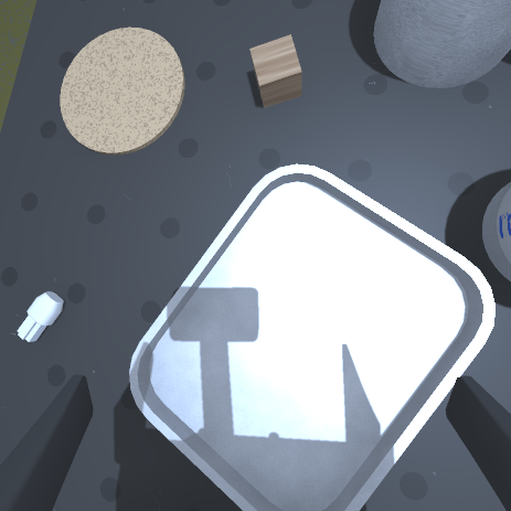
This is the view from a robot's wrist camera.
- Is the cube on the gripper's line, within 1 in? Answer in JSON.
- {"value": false}
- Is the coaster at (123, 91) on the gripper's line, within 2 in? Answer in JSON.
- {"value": false}
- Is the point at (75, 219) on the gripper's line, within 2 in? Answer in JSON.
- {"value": false}
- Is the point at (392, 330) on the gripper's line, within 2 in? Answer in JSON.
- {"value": false}
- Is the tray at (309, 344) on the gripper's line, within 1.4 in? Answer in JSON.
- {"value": false}
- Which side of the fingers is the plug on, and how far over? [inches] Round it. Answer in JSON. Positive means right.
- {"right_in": -5}
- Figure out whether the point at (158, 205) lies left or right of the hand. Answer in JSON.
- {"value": "left"}
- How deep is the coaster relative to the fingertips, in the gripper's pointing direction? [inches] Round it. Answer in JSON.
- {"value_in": 8}
